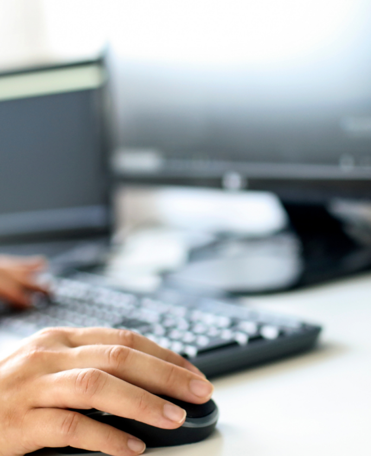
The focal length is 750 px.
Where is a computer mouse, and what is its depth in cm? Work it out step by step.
Location: (157, 435)
Endpoints: (58, 449), (216, 421)
Span in pixels = √((216 − 58)² + (449 − 421)²) = 160 px
Physical span ≈ 8.6 cm
Depth = focal length × physical span ÷ span in pixels = 750 × 8.6 ÷ 160 = 40.3 cm
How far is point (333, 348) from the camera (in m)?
0.510
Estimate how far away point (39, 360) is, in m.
0.430
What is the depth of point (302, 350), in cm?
50.6
